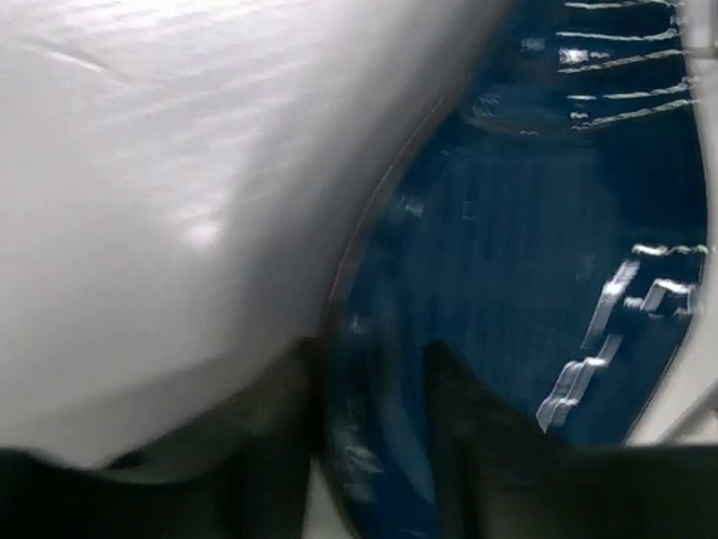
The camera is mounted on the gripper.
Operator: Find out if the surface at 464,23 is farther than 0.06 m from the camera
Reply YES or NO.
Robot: YES
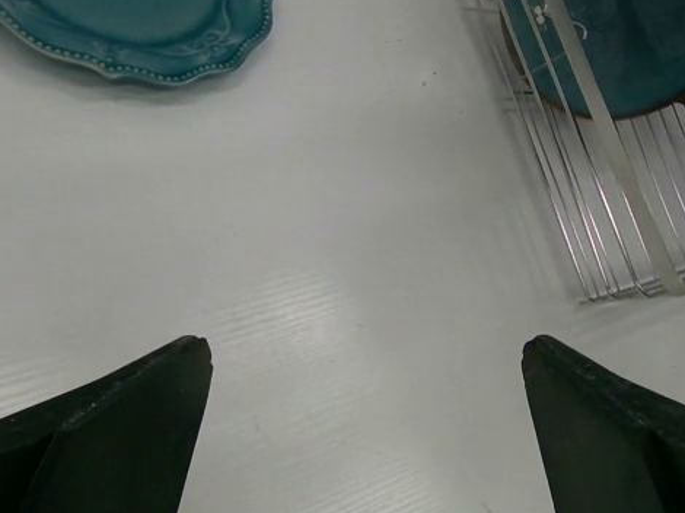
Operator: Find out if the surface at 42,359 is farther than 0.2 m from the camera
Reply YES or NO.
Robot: YES
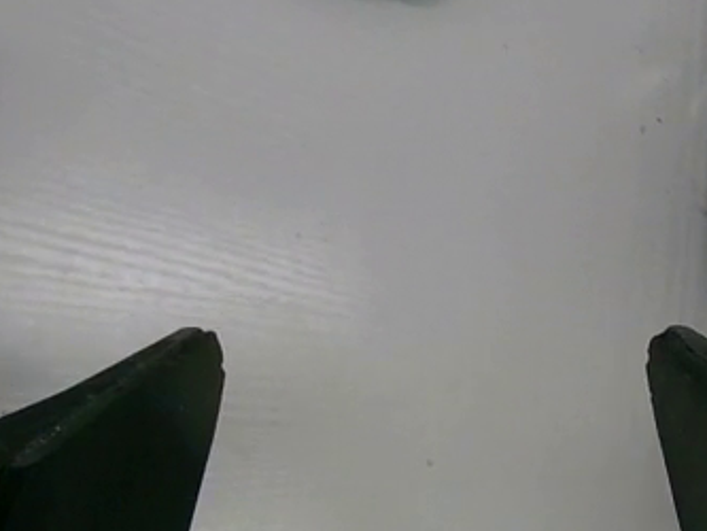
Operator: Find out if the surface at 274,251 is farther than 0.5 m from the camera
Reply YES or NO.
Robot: NO
